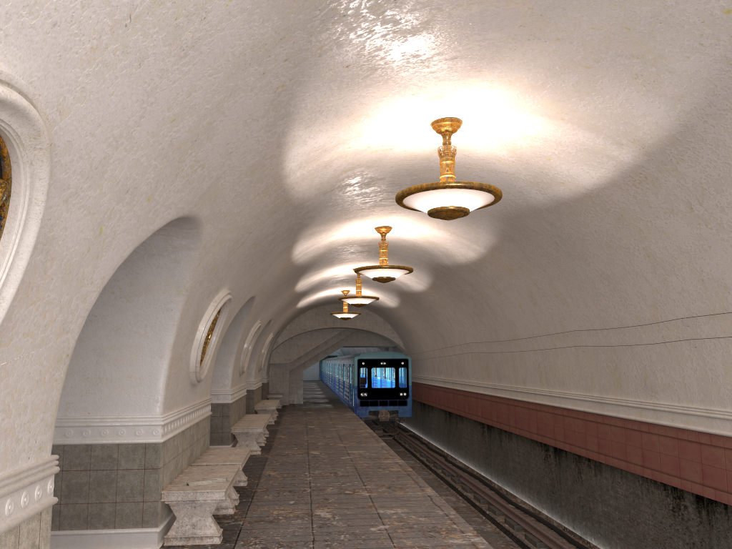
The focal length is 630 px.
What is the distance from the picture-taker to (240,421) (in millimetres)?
13347

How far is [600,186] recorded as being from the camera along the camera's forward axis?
6.54 metres

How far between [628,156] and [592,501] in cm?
588

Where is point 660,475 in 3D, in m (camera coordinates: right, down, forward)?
(3.50, 2.39, 7.53)

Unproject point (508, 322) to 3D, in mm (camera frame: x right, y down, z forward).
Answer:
(2734, 911, 12155)

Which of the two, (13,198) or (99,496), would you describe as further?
(99,496)

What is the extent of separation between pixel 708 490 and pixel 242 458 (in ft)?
17.7

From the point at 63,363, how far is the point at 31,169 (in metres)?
1.50

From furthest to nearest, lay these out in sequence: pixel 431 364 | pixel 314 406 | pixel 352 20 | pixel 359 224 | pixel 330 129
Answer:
pixel 314 406, pixel 431 364, pixel 359 224, pixel 330 129, pixel 352 20

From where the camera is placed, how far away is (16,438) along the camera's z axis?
9.81 feet

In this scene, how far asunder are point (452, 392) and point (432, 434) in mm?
3800

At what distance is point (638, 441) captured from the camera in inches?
316

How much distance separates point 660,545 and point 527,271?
413cm

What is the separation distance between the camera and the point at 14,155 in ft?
7.28

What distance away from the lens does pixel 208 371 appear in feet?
29.2

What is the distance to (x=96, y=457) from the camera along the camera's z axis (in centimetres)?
601

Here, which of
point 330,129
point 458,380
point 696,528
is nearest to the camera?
point 330,129

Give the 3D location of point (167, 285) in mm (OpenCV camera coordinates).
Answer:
(-1851, 103, 5915)

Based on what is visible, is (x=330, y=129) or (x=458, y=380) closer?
(x=330, y=129)

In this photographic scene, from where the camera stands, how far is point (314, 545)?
6020 mm

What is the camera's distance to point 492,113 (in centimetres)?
586

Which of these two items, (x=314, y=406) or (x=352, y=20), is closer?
(x=352, y=20)

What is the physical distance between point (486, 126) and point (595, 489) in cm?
606
